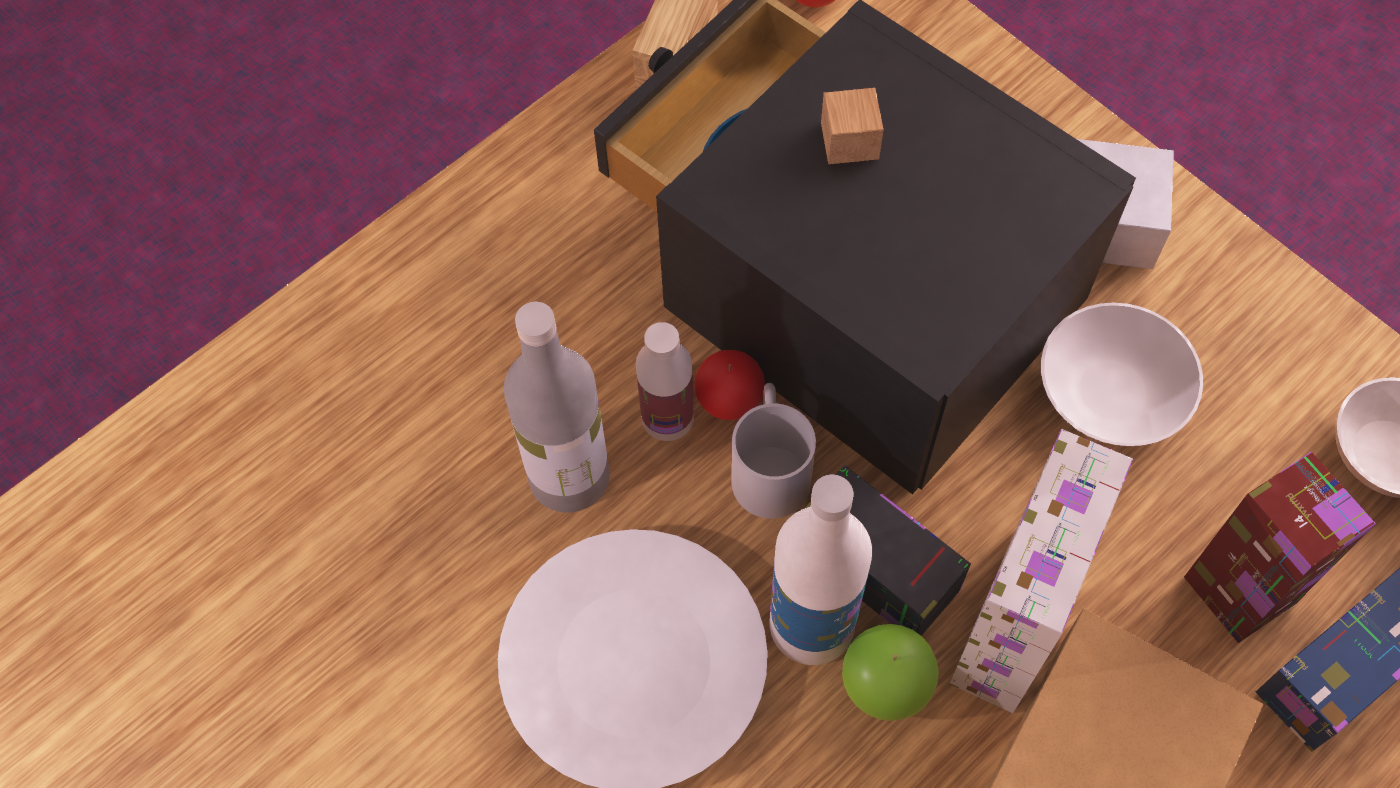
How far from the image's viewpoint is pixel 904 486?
1474mm

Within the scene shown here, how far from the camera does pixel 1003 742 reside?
1372 mm

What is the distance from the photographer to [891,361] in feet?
4.316

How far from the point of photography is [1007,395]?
1519mm

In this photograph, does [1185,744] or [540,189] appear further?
[540,189]

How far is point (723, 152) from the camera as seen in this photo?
4.626ft

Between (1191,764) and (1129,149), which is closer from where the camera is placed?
(1191,764)

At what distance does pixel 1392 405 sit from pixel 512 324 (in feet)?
2.751

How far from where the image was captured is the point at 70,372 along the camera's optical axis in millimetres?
2597

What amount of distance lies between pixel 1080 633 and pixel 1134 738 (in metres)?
0.094

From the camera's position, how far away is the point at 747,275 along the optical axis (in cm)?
137.8

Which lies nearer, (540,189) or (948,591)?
(948,591)

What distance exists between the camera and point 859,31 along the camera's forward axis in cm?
146.7

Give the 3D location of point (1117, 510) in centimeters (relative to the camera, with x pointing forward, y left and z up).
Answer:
(146.5, -38.4, -10.7)

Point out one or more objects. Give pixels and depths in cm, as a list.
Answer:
- box [1041, 571]: 120.3 cm
- mug [772, 453]: 149.1 cm

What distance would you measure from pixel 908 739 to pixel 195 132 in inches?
76.32

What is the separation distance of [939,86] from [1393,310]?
1.501 meters

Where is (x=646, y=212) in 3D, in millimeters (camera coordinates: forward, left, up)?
(1615, 54, 184)
